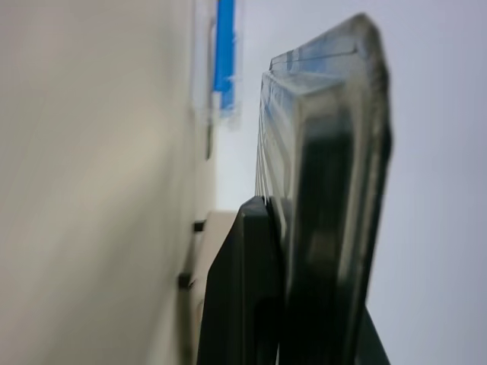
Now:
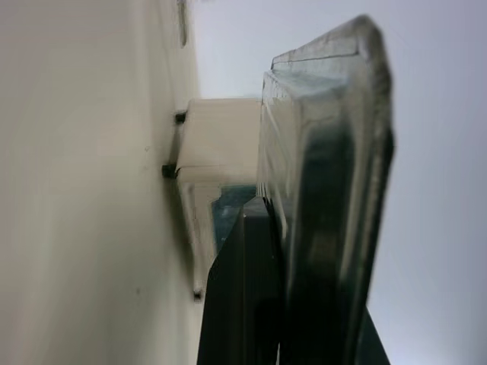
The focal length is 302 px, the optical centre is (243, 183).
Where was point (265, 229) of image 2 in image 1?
on the gripper
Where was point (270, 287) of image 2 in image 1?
on the gripper
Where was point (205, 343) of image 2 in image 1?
on the gripper
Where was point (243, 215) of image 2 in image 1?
on the gripper
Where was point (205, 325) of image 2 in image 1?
on the gripper
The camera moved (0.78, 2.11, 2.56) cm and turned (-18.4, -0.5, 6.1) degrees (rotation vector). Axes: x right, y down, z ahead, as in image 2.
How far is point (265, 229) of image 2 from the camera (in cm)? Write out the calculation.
Match in image 1: it moves with the camera, so can't triangulate
Depth ≈ 7.0 cm
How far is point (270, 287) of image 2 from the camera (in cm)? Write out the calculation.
Match in image 1: it moves with the camera, so can't triangulate
Depth ≈ 6.1 cm
